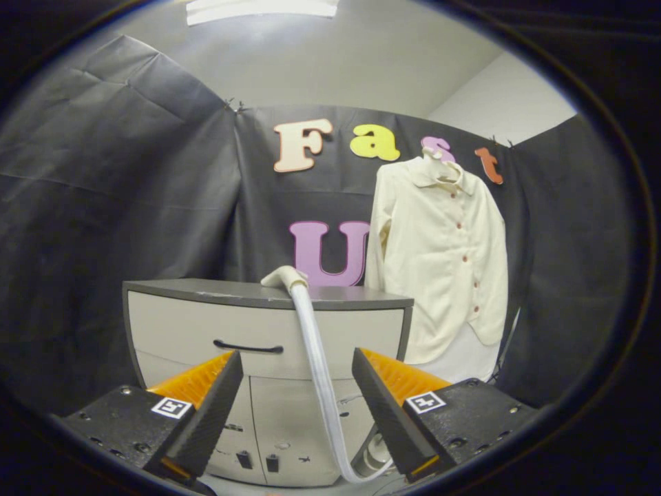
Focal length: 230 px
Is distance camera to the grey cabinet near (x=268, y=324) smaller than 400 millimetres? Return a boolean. True
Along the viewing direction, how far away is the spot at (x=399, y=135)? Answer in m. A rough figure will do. Approx. 1.01 metres.
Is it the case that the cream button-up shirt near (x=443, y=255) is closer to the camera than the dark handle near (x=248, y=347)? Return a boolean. False
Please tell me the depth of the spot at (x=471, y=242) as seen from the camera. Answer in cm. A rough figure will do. Approx. 53 centimetres.
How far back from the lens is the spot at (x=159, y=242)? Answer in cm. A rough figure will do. Approx. 51 centimetres.
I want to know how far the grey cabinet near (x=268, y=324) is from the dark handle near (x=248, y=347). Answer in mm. Approx. 55 millimetres.
